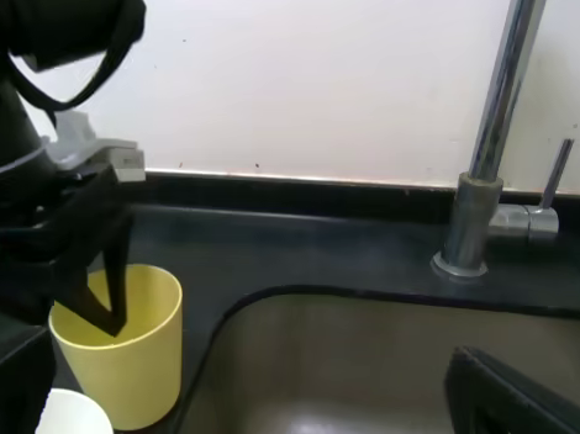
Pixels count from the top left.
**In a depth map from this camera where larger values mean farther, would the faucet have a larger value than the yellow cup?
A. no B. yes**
B

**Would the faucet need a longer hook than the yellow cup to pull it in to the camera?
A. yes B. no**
A

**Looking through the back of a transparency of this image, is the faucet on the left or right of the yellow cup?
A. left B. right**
A

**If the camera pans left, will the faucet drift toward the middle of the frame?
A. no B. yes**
A

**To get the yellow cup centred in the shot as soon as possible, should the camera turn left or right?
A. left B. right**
A

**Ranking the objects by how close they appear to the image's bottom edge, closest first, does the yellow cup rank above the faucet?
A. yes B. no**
A

